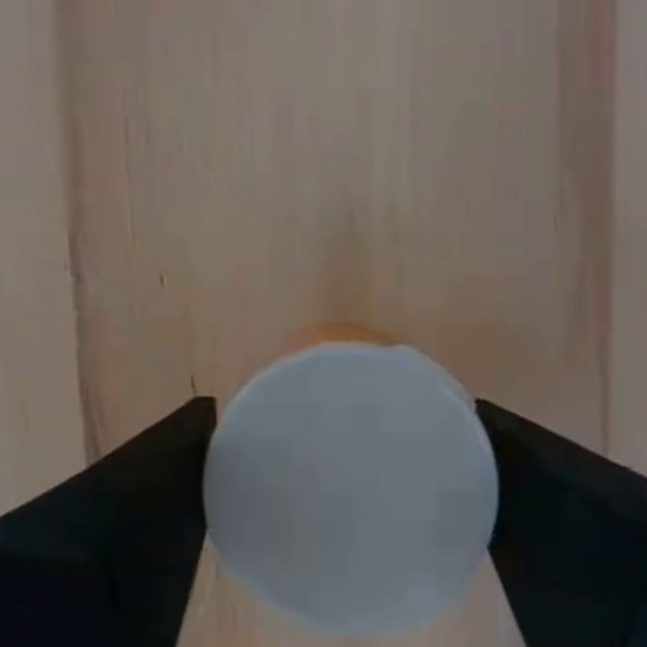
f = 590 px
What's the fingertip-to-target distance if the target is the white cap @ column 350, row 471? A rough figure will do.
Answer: approximately 1 in
